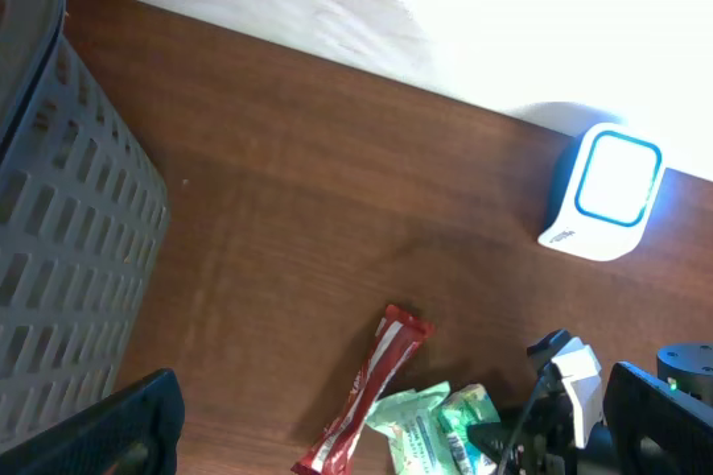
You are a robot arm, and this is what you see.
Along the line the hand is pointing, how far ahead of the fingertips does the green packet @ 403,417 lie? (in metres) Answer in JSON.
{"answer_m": 0.218}
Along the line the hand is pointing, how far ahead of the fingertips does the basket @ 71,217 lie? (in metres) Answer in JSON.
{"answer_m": 0.162}
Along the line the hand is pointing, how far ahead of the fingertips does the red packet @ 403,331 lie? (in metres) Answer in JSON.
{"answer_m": 0.284}
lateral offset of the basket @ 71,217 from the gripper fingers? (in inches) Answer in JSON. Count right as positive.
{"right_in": -7.6}
